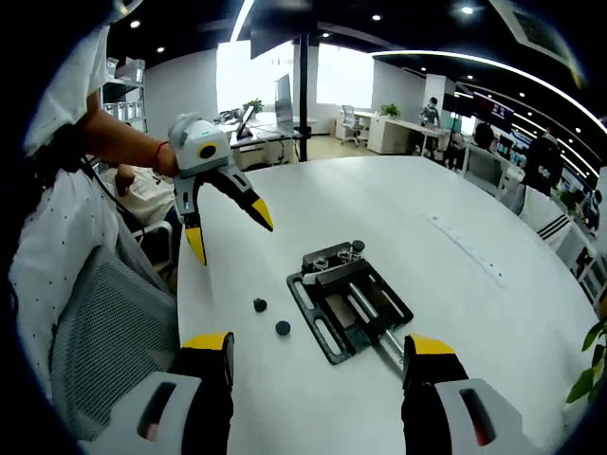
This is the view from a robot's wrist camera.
Along the viewing direction, how far away is the spot at pixel x=376, y=213? [centimetres] A rough figure will do.
45
Estimate, in the real 3D scene, the distance from the spot at pixel x=269, y=211 to the spot at pixel x=285, y=185. [centimetres] A rough figure will do.
14
At what distance from the camera does the spot at pixel x=285, y=185 appear? [centimetres] A rough figure will do.
56
Find the distance between the spot at pixel x=269, y=211 and the camera. [centimetres] A rough figure will do.
45
What is the depth value of the spot at pixel x=269, y=85? [centimetres] A rough figure will do.
310
Distance from camera to the spot at pixel x=409, y=100: does it exceed 200 centimeters? (yes/no)
yes
How much further from the lens than the spot at pixel x=158, y=156 is the spot at pixel x=240, y=132? [centimetres] A rough figure will do.
49
What is the direct line distance between the spot at pixel x=240, y=132 and the spot at pixel x=158, y=156? [centimetres] A rough figure will do.
59
